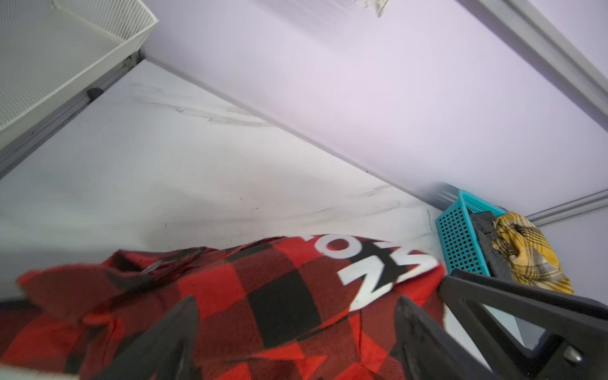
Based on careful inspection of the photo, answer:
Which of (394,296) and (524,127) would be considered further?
(524,127)

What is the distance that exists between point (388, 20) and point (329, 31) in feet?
0.328

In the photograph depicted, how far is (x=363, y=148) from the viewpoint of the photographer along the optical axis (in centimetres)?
58.5

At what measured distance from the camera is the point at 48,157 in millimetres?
312

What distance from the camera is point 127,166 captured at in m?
0.352

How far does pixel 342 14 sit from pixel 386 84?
154 millimetres

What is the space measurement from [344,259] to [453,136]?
51.7 cm

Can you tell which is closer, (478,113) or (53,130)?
(53,130)

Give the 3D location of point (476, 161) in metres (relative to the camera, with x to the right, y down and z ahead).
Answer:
(0.462, -0.065, 0.556)

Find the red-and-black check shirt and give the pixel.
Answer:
(230, 289)

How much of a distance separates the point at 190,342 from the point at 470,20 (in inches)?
20.25

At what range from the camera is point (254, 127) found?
1.666 ft

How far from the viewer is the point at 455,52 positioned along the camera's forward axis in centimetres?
38.0

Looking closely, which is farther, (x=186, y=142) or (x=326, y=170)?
(x=326, y=170)

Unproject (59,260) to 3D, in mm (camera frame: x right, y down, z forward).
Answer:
(-302, 86, 267)

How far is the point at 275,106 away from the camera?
0.532 metres

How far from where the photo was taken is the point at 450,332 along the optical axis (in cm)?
43.0

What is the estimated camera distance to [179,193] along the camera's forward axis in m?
0.366
